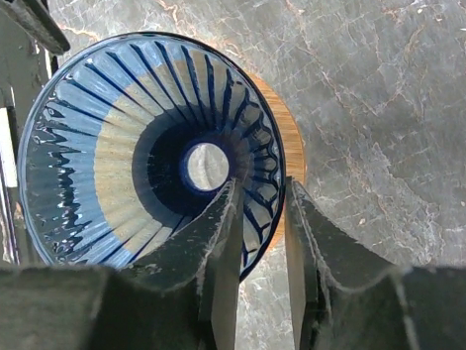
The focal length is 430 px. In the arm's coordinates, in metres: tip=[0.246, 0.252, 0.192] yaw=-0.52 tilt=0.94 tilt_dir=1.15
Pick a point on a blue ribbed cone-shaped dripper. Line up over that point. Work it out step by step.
Blue ribbed cone-shaped dripper: at (148, 104)
Spot straight below the gripper: (263, 189)
Offset right in the image ≈ -0.051 m
Offset up in the image ≈ 0.033 m
Image right, in the arm's axes = (cos(yaw), sin(yaw)) = (cos(-0.52), sin(-0.52)) = (0.868, -0.497)
Image up, in the arm's axes = (-sin(yaw), cos(yaw)) = (0.497, 0.868)
Move = offset right · image right + offset up · image up = -0.051 · (0.868, -0.497) + 0.033 · (0.497, 0.868) = (-0.028, 0.054) m
Target = tip + move = (0.246, 0.252) + (-0.028, 0.054) = (0.218, 0.306) m
Distance to move = √((-0.028)² + 0.054²) = 0.061 m
Lined up before the move (within 0.02 m)? 0.061 ≥ 0.02, so no
